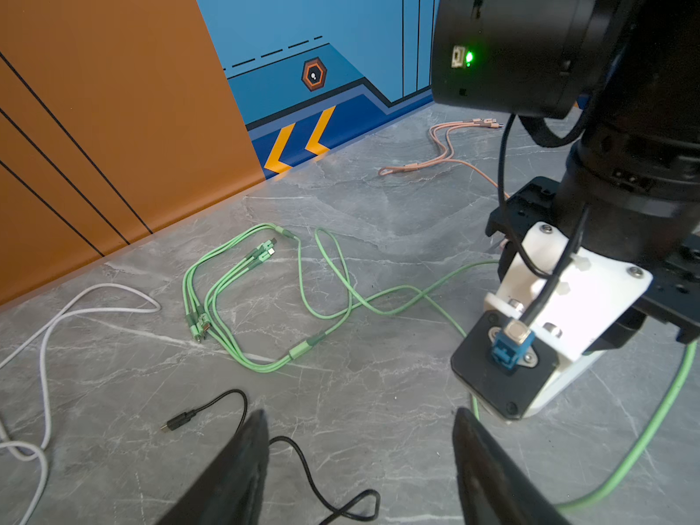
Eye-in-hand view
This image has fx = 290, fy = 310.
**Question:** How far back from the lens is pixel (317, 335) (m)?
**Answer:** 0.316 meters

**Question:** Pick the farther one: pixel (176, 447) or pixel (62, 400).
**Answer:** pixel (62, 400)

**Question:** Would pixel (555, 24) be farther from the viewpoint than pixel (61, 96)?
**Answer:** no

